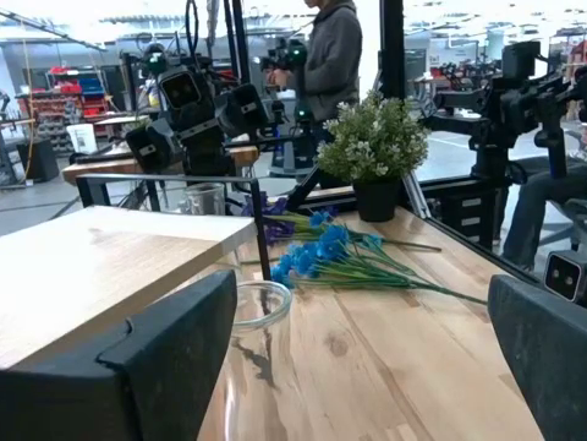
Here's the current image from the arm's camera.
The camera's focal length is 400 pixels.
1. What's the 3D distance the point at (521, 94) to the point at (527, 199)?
160.3 cm
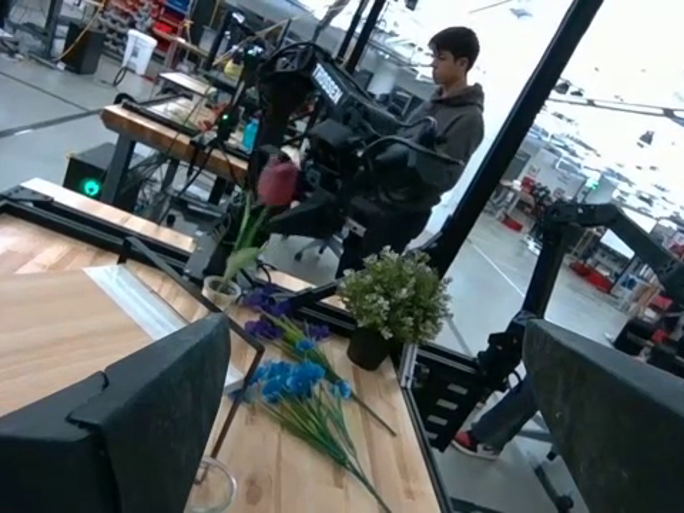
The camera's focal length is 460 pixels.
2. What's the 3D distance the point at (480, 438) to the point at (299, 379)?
191.5 cm
